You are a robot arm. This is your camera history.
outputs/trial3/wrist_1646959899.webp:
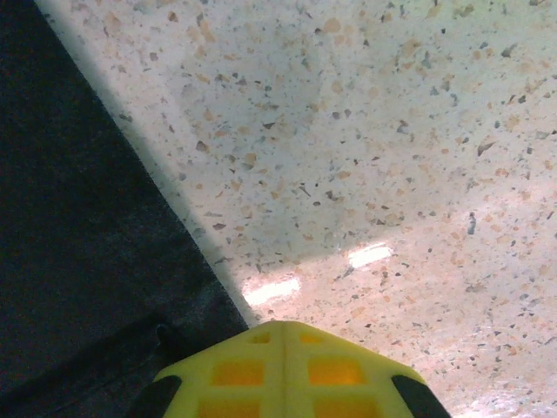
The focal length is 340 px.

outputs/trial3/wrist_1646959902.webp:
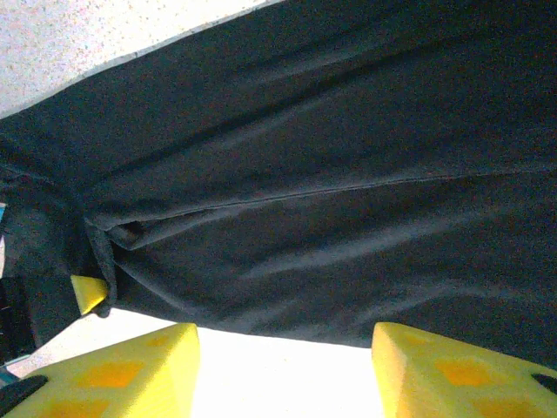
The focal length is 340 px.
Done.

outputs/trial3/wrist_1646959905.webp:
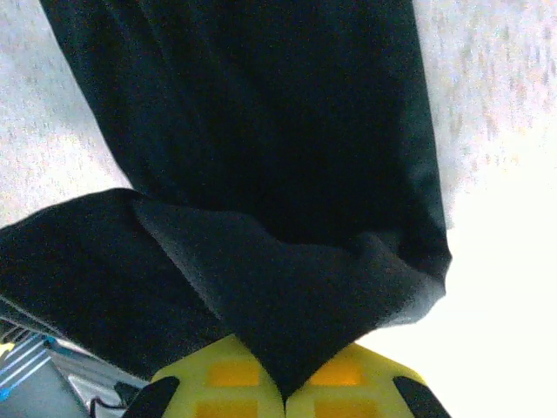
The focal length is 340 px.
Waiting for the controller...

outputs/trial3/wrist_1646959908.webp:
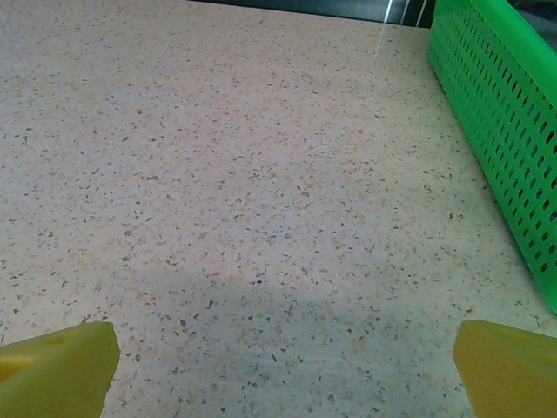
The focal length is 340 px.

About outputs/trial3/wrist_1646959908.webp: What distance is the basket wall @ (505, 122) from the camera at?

0.202 m

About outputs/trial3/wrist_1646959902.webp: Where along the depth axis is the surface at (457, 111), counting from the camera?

0.171 m

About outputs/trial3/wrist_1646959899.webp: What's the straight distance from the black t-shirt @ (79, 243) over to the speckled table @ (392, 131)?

0.097 m

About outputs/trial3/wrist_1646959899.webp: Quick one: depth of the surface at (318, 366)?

0.070 m

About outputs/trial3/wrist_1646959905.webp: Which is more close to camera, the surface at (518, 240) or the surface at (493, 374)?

The surface at (518, 240)

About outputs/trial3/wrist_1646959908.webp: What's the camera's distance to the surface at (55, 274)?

0.178 m

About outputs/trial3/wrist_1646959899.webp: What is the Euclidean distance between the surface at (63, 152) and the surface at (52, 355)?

0.071 m

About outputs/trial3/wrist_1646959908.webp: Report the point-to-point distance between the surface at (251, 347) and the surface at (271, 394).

0.023 m

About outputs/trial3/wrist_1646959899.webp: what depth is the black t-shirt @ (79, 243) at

0.101 m

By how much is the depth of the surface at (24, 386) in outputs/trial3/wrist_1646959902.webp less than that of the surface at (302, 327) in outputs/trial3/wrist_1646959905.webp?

0.022 m

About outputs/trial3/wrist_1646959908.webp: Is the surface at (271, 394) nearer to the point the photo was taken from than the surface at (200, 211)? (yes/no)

Yes

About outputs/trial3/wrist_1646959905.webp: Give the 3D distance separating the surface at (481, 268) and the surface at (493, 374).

0.080 m

